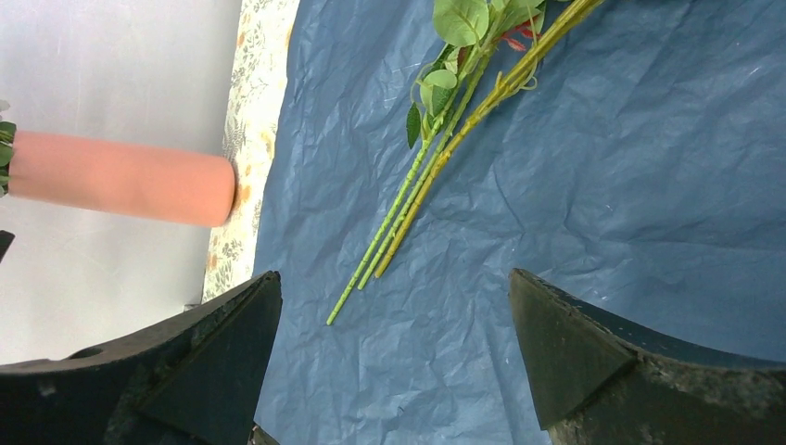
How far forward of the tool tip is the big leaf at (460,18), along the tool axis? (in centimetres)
16 centimetres
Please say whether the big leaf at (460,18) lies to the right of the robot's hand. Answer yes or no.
Yes
